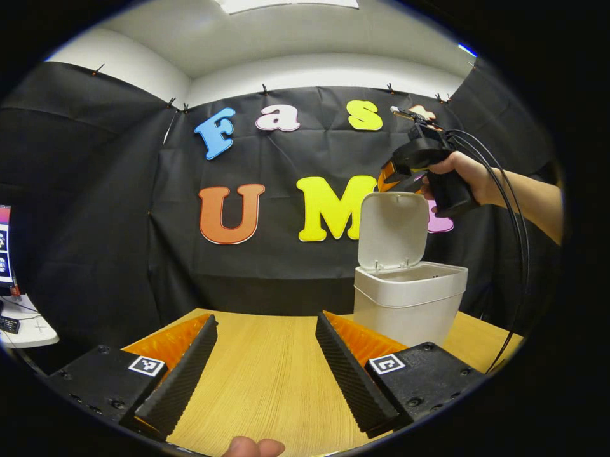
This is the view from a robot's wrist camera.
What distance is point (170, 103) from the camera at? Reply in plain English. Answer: Depth: 73.4 centimetres.
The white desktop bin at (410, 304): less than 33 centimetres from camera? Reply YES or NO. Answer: YES
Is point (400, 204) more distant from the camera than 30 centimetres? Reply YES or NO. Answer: YES
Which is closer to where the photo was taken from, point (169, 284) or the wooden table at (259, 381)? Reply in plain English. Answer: Going with the wooden table at (259, 381).
